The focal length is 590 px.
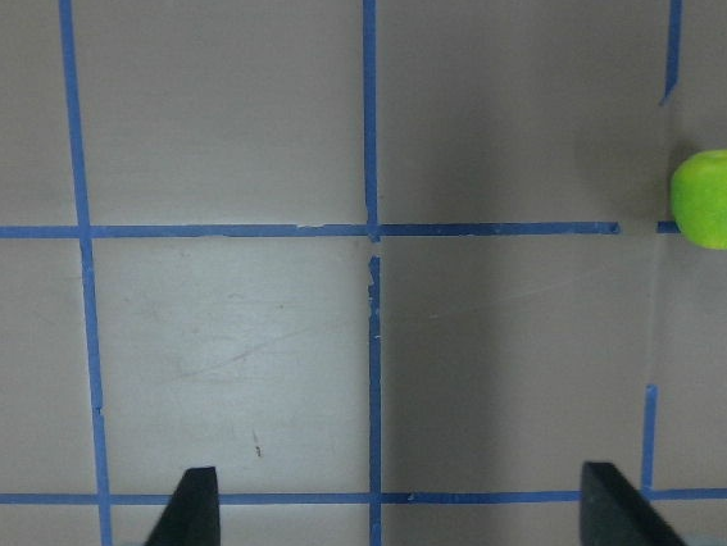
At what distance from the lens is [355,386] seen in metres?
0.52

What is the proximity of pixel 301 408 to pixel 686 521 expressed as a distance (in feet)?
1.18

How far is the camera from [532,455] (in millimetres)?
529

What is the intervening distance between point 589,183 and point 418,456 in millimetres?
274

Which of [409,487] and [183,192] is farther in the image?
[409,487]

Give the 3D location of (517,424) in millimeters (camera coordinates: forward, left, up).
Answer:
(524, -134, -132)

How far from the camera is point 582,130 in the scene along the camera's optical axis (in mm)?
485

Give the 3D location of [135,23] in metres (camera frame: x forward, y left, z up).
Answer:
(0.463, 0.181, 0.197)

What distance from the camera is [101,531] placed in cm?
53.1

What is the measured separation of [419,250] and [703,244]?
21.4cm

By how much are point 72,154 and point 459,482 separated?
1.416 ft

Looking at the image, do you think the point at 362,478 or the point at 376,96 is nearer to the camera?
the point at 376,96

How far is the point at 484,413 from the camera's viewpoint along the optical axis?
52.2cm

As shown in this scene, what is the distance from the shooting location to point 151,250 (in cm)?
49.2

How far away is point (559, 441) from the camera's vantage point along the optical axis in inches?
20.75

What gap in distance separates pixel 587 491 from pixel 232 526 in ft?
1.51

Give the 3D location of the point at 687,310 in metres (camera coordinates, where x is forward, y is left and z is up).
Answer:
(0.512, -0.276, -0.032)

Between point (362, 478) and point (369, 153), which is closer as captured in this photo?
point (369, 153)

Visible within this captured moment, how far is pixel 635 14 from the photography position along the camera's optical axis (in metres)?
0.47

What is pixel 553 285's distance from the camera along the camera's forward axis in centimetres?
50.5

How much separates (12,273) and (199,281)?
0.16 m
